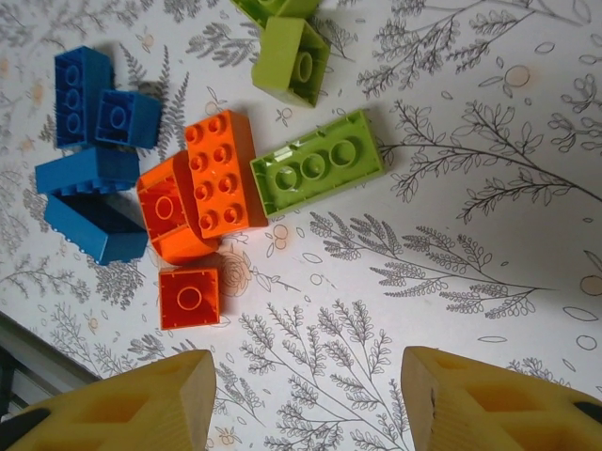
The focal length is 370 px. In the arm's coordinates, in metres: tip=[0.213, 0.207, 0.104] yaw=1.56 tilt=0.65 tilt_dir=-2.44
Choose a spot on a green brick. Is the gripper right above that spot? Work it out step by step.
Green brick: pixel (337, 157)
Spot straight below the gripper: (391, 304)
Offset right in the image: about -0.022 m
Offset up in the image: about 0.071 m
Image right, in the arm's axes = (cos(yaw), sin(yaw)) = (cos(1.56), sin(1.56)) = (0.011, 1.000)
Image up, in the arm's axes = (-sin(yaw), cos(yaw)) = (-1.000, 0.011)
Move = offset right * image right + offset up * image up = -0.022 * (0.011, 1.000) + 0.071 * (-1.000, 0.011) = (-0.071, -0.021) m
New position = tip + move = (0.213, 0.207) + (-0.071, -0.021) = (0.142, 0.186) m
Distance to move = sqrt((-0.071)^2 + (-0.021)^2) = 0.074 m
Lined up (within 0.02 m)? 0.074 >= 0.02, so no
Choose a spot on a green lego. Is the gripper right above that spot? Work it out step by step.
Green lego: pixel (289, 69)
Spot straight below the gripper: (391, 304)
Offset right in the image: about -0.034 m
Offset up in the image: about 0.108 m
Image right, in the arm's axes = (cos(yaw), sin(yaw)) = (cos(1.56), sin(1.56)) = (0.011, 1.000)
Image up, in the arm's axes = (-sin(yaw), cos(yaw)) = (-1.000, 0.011)
Move = offset right * image right + offset up * image up = -0.034 * (0.011, 1.000) + 0.108 * (-1.000, 0.011) = (-0.108, -0.033) m
New position = tip + move = (0.213, 0.207) + (-0.108, -0.033) = (0.105, 0.174) m
Distance to move = sqrt((-0.108)^2 + (-0.033)^2) = 0.113 m
Lined up (within 0.02 m)? 0.113 >= 0.02, so no
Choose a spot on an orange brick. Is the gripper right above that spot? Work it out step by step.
Orange brick: pixel (220, 140)
Spot straight below the gripper: (391, 304)
Offset right in the image: about -0.082 m
Offset up in the image: about 0.085 m
Image right, in the arm's axes = (cos(yaw), sin(yaw)) = (cos(1.56), sin(1.56)) = (0.011, 1.000)
Image up, in the arm's axes = (-sin(yaw), cos(yaw)) = (-1.000, 0.011)
Move = offset right * image right + offset up * image up = -0.082 * (0.011, 1.000) + 0.085 * (-1.000, 0.011) = (-0.086, -0.081) m
New position = tip + move = (0.213, 0.207) + (-0.086, -0.081) = (0.127, 0.126) m
Distance to move = sqrt((-0.086)^2 + (-0.081)^2) = 0.118 m
Lined up (within 0.02 m)? 0.118 >= 0.02, so no
